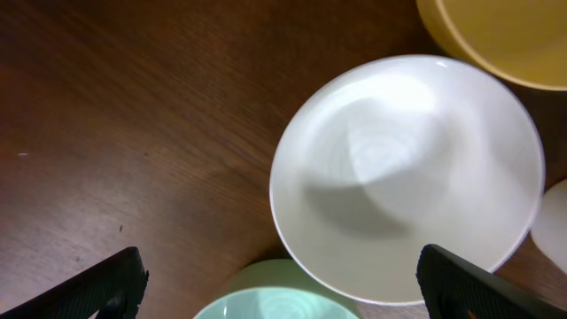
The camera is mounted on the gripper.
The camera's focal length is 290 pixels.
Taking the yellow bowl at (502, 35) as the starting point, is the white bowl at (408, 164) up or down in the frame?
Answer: Down
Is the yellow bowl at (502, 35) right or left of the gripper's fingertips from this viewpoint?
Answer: Right
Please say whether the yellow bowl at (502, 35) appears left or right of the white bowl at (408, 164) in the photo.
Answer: Right
